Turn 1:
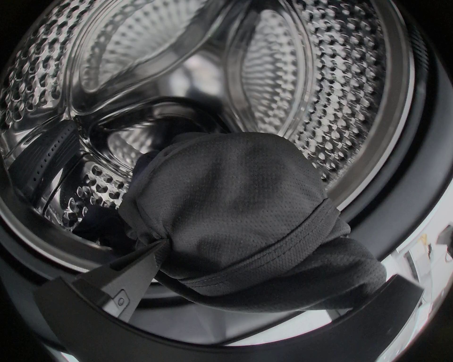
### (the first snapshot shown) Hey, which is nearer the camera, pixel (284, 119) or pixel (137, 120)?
Pixel (137, 120)

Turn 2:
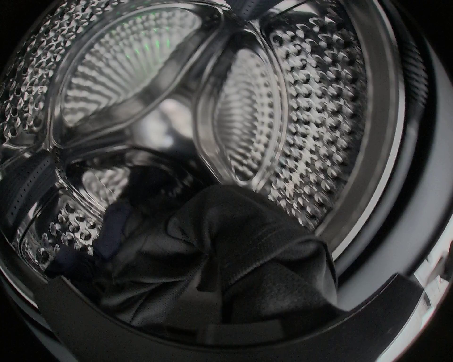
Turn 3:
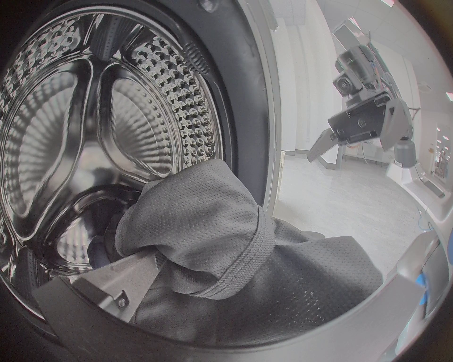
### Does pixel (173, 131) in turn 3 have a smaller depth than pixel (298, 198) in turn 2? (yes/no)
No

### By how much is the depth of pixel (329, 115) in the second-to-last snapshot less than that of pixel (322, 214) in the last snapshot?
50.0cm

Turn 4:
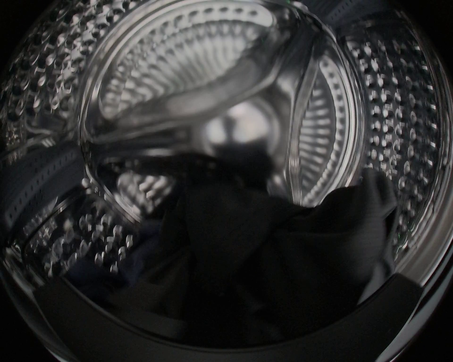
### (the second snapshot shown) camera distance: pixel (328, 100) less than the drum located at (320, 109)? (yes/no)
Yes

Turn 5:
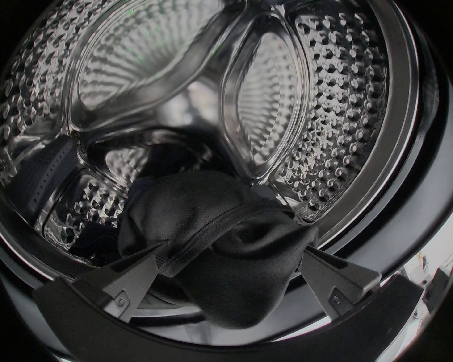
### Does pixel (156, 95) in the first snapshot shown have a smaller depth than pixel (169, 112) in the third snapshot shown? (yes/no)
Yes

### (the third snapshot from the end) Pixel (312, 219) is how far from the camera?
64.0cm

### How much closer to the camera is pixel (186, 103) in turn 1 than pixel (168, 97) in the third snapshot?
10.2cm

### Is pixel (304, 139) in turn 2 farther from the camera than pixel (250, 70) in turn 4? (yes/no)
Yes

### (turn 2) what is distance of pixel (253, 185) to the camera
32.9cm

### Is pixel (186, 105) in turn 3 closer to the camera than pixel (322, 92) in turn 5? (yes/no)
No

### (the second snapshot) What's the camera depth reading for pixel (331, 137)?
17.0cm

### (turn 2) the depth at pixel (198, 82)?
14.6cm

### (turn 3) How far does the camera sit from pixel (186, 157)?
37.4cm

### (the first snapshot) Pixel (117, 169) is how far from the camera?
22.1cm

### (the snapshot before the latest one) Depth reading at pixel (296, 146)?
14.2cm

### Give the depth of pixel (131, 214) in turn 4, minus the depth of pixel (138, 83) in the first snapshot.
6.1cm

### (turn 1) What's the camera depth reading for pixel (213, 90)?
16.7cm

